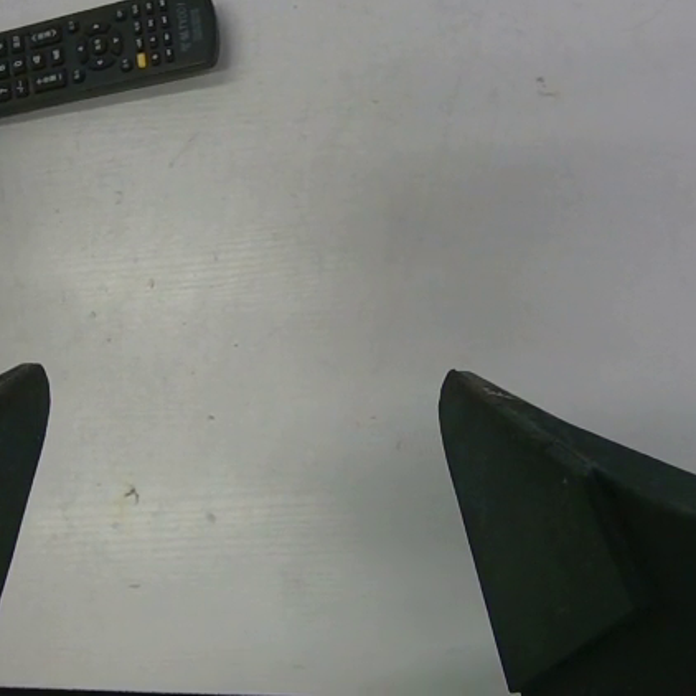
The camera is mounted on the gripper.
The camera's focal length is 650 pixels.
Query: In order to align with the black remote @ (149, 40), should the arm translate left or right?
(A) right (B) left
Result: B
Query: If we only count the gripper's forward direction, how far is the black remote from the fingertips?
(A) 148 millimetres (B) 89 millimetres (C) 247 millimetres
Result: C
